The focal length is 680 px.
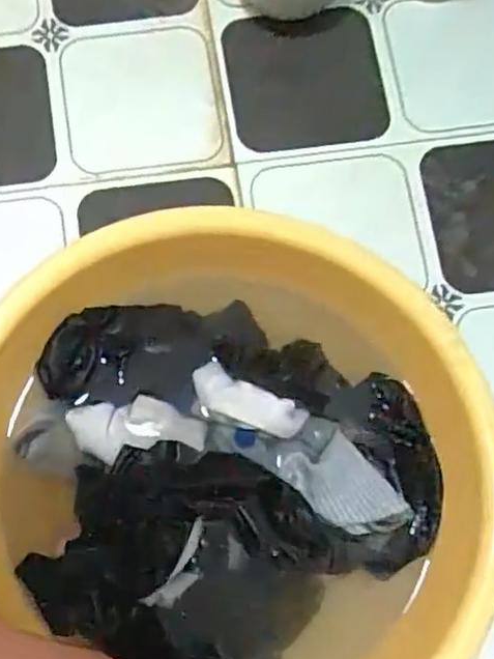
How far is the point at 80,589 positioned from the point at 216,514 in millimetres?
105

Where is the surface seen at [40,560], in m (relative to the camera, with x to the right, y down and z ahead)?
(-0.140, 0.157, 0.430)

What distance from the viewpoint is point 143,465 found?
0.45 m

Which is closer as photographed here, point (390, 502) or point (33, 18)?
point (390, 502)

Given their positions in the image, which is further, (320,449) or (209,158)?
(209,158)

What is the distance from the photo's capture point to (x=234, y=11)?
659 mm

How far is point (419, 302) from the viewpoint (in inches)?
18.23

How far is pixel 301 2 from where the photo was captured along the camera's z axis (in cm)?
62.6

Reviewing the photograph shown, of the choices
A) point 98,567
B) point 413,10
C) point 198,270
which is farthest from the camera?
point 413,10

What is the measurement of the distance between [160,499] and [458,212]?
1.213 ft

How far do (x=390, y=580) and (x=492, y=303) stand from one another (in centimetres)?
25.7

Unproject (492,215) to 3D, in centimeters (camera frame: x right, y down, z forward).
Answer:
(20.5, -9.5, 64.0)

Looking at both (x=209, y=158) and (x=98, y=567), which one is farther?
(x=209, y=158)

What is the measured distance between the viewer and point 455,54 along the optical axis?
71.1cm

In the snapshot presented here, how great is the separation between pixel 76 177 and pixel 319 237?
24.4 centimetres

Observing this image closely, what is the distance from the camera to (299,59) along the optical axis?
0.69 metres

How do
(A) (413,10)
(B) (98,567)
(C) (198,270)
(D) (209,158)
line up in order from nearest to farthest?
(B) (98,567)
(C) (198,270)
(D) (209,158)
(A) (413,10)

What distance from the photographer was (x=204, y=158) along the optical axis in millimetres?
609

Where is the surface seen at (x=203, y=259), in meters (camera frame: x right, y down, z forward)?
(-0.033, -0.047, 0.478)

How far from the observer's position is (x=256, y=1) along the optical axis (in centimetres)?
63.7

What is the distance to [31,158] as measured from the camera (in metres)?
0.67

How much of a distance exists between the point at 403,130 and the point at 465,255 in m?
0.12

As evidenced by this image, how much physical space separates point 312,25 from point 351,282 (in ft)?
0.99
